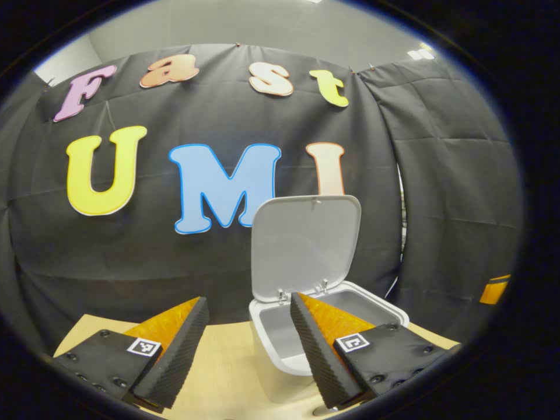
The distance from the camera to the spot at (x=159, y=109) is 0.499 meters.
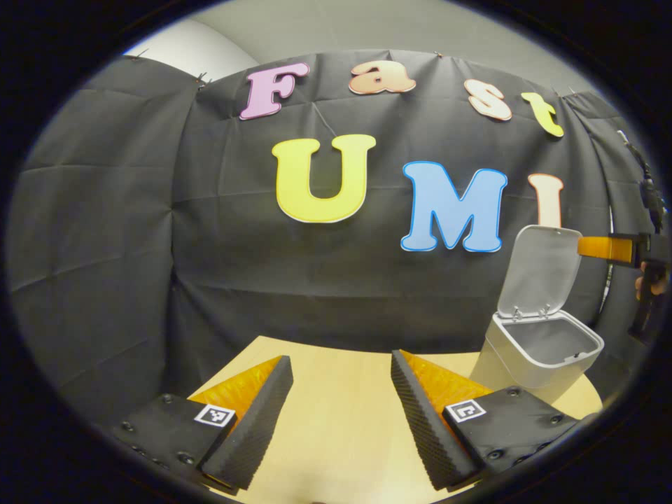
The distance from the camera to the light wood worktop near (x=338, y=421) is 0.393 meters.
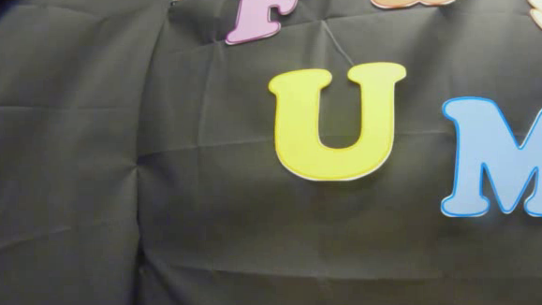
The distance from the camera to the spot at (x=388, y=0) is 0.772 meters.
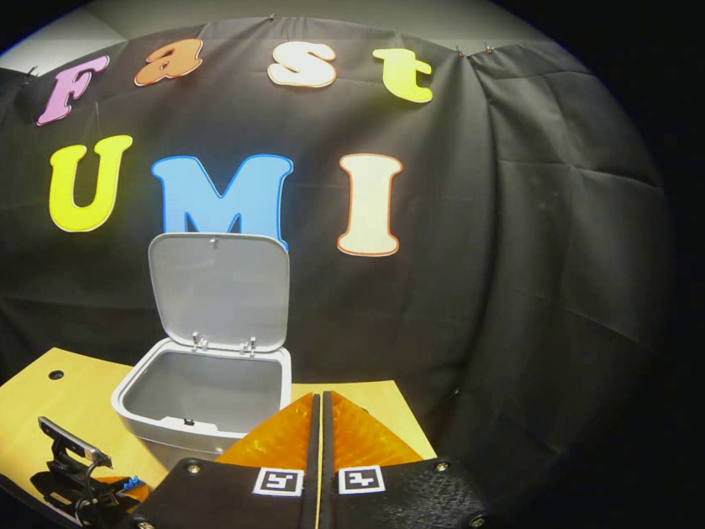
The distance from the camera to the garbage bin near (x=202, y=393) is 0.355 meters.
